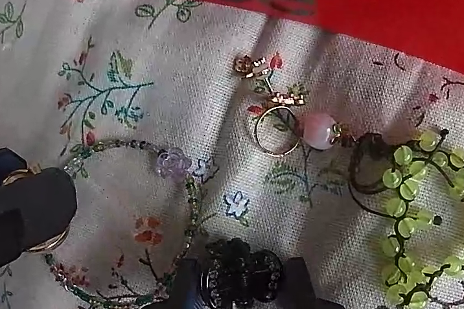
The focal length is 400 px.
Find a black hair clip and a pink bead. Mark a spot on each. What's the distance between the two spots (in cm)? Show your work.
Black hair clip: pixel (240, 277), depth ≈ 11.8 cm
Pink bead: pixel (319, 125), depth ≈ 12.4 cm
Gap in the image plane ≈ 5.3 cm
Depth gap = 12.4 − 11.8 = 0.6 cm
Total distance = √(gap in the image plane² + depth gap²) = √(5.3² + 0.6²) = 5.3 cm
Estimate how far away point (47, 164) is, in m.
0.15
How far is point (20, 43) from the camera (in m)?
0.16
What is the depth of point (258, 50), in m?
0.14
